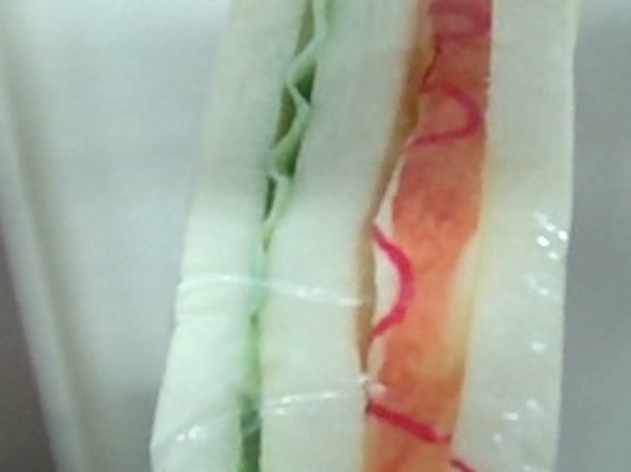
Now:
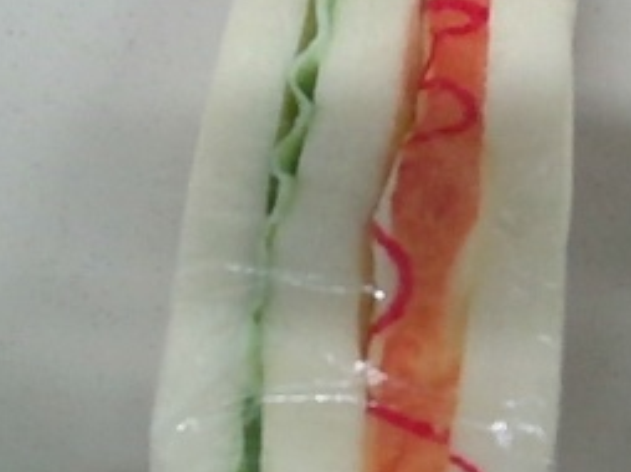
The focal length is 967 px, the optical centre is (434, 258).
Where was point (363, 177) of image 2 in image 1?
moved
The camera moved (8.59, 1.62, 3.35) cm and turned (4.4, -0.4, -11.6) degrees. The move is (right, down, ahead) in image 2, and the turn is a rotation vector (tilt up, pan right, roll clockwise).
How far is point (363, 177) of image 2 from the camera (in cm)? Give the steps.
Same point in image 1: it moved, so can't triangulate
Estimated depth ≈ 11.4 cm
